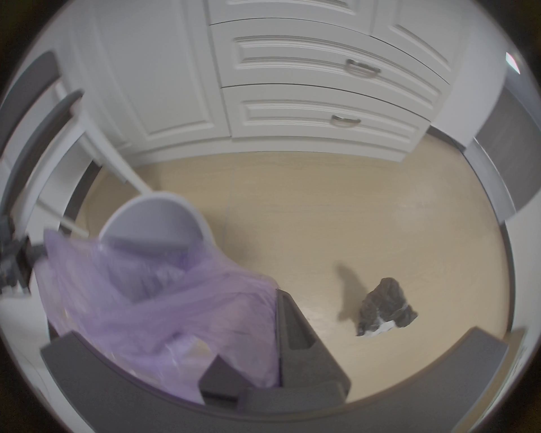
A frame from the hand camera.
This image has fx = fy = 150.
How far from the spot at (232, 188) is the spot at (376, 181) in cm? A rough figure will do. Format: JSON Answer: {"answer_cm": 56}
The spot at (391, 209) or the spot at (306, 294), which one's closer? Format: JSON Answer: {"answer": "spot at (306, 294)"}
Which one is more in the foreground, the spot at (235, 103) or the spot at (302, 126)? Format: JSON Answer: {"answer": "spot at (235, 103)"}
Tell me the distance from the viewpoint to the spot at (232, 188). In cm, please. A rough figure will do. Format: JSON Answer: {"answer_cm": 48}
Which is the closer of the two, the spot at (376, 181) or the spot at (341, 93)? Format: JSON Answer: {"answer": "spot at (341, 93)"}
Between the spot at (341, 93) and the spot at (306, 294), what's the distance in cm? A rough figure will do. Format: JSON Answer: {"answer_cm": 58}
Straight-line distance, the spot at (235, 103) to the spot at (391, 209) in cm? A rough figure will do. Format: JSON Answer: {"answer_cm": 64}
